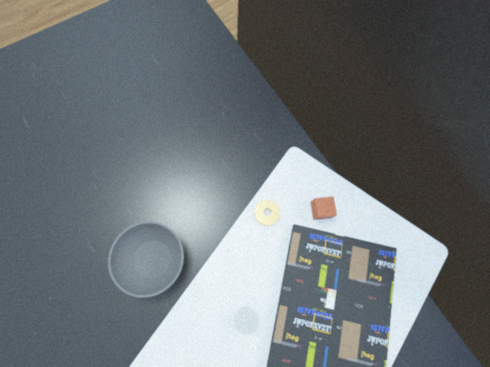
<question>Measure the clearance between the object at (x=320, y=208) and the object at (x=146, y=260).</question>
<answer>21 cm</answer>
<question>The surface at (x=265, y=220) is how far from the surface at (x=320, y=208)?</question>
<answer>9 cm</answer>
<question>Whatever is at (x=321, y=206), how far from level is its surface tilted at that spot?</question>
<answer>1°</answer>
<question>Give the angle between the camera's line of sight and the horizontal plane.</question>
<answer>74°</answer>
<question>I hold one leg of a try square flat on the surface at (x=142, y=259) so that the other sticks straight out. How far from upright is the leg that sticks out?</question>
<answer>0°</answer>
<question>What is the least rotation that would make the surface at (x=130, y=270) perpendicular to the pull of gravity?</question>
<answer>41°</answer>
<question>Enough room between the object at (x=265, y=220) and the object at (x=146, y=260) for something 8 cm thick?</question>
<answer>yes</answer>
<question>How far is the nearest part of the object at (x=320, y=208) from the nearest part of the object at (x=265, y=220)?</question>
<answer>5 cm</answer>
